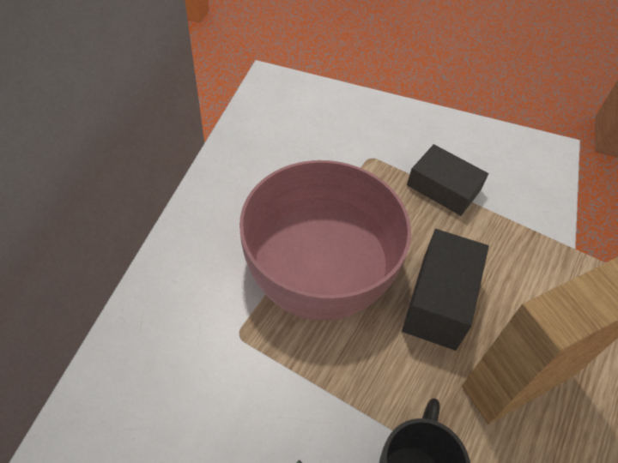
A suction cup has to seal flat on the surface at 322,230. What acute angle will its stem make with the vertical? 0°
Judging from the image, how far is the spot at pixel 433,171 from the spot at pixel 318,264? 21.3 centimetres
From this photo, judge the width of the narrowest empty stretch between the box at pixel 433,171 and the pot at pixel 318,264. 8.5 centimetres
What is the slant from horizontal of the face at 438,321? 90°
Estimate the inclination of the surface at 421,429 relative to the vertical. 3°
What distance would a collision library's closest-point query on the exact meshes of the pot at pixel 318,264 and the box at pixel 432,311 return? 2.3 centimetres
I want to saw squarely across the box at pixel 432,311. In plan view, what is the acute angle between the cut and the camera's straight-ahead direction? 70°
